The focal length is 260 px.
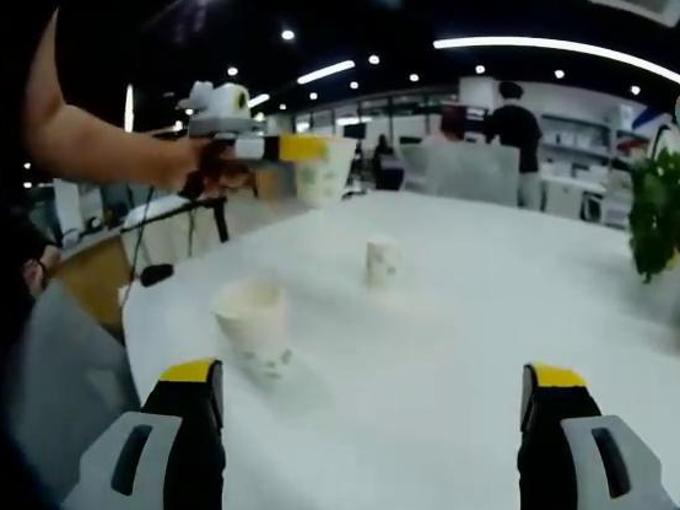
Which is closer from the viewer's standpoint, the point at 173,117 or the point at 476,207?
the point at 476,207

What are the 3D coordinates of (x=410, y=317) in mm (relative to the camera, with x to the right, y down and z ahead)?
(98, 89, 349)

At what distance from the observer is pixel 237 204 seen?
17.836 ft

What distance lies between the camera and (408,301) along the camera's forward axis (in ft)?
1.271

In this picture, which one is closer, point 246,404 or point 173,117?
point 246,404

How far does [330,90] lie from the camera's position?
16.600ft

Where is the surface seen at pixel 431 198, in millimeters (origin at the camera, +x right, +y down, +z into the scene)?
(398, -249, 1071)

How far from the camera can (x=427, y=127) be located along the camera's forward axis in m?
4.941

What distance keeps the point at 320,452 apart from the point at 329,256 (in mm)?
434

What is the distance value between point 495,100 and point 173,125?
23.285ft

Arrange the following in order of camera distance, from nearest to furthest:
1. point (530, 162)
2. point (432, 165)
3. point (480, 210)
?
point (480, 210), point (432, 165), point (530, 162)

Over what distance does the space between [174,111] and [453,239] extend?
6.614 meters

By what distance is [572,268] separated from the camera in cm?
39.6

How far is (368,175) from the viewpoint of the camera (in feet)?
17.010

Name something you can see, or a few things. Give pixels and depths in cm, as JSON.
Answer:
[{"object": "desk", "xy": [479, 321], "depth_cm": 31.8}]

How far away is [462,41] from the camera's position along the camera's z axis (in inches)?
90.04

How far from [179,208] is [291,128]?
564.5 cm

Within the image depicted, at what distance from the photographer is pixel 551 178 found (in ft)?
6.139
